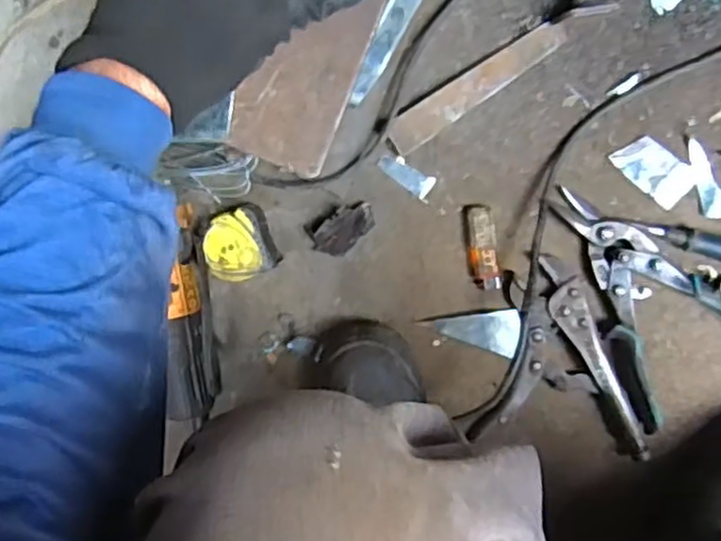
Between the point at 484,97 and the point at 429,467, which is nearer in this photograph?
the point at 429,467

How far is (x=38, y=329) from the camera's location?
30.4 cm

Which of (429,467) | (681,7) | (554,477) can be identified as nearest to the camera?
(429,467)

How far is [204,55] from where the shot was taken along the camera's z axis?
346 mm

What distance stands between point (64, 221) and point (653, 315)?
537 millimetres

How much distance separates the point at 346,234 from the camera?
66.4 centimetres

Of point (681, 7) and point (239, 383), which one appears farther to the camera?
point (239, 383)

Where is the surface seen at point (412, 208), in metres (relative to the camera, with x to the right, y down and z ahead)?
(0.049, -0.059, 0.669)

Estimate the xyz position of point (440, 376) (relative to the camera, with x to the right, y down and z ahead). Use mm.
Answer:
(78, 104, 695)

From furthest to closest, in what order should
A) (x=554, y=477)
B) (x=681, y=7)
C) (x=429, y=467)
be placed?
(x=554, y=477), (x=681, y=7), (x=429, y=467)

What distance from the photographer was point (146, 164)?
0.336 meters

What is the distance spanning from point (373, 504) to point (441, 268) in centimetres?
45.0

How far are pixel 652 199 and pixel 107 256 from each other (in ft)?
1.633

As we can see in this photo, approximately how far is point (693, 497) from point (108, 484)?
1.763 feet

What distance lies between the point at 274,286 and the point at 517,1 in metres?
0.346

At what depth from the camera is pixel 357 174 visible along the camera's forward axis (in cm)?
65.8

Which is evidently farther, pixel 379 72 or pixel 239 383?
pixel 239 383

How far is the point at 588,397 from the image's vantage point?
2.227 feet

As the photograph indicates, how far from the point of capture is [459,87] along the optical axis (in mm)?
634

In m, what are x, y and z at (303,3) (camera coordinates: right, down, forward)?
(-0.030, -0.141, 0.369)

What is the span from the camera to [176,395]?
65.3 cm

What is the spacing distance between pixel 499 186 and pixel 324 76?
289 millimetres

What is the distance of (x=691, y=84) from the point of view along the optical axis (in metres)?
0.629
